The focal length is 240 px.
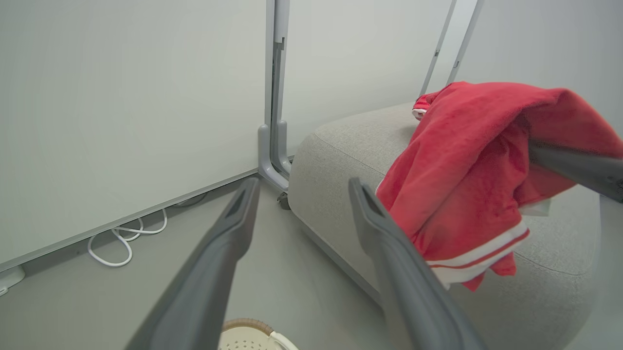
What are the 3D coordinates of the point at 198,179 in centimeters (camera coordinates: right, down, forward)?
(-33.6, 3.6, 70.1)

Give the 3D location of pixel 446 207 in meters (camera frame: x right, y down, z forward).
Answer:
(0.103, 0.031, 0.181)

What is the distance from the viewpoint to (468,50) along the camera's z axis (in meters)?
1.22

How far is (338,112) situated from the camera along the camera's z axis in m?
1.02

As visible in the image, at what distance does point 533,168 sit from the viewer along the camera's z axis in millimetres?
159

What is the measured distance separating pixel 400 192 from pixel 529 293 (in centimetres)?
25.0

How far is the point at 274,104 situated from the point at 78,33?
48.5 centimetres

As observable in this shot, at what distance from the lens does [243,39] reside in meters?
0.61

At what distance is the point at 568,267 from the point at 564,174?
24.1cm

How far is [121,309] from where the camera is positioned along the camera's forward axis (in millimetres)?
483

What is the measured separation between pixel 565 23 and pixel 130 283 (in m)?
1.72

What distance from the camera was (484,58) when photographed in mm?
1172

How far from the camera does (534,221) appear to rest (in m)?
0.32

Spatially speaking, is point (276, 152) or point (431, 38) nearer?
point (276, 152)

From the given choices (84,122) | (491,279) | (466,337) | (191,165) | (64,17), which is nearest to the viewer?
(466,337)

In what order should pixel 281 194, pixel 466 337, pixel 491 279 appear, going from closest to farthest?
pixel 466 337
pixel 491 279
pixel 281 194

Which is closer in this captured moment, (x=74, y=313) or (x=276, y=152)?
(x=74, y=313)

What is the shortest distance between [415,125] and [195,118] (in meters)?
0.55

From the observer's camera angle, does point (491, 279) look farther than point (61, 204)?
No

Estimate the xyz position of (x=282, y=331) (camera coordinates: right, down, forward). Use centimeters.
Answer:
(-6.1, 34.3, 48.8)

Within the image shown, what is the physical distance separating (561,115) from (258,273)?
24.26 inches

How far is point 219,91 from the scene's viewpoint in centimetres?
62.6

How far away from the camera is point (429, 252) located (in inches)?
7.69
